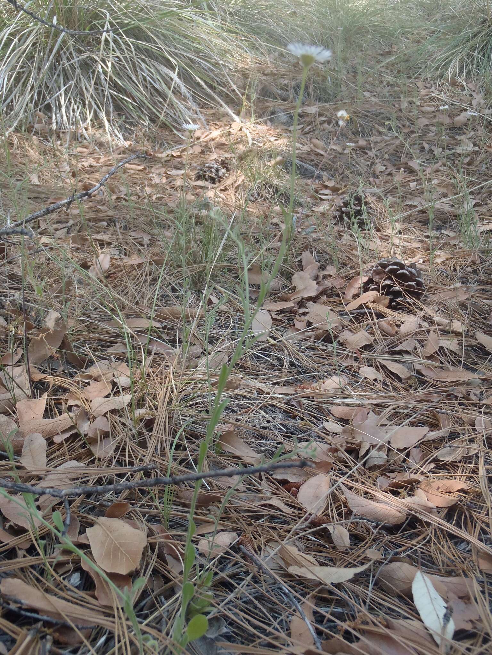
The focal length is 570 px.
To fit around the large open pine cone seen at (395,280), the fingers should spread 6.9 centimetres.
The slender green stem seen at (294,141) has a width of 0.2 centimetres.
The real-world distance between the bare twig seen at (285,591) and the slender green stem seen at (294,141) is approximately 27.0 centimetres.
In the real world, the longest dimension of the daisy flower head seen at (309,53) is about 2.4 centimetres.
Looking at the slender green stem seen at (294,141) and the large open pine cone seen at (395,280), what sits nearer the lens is the slender green stem.
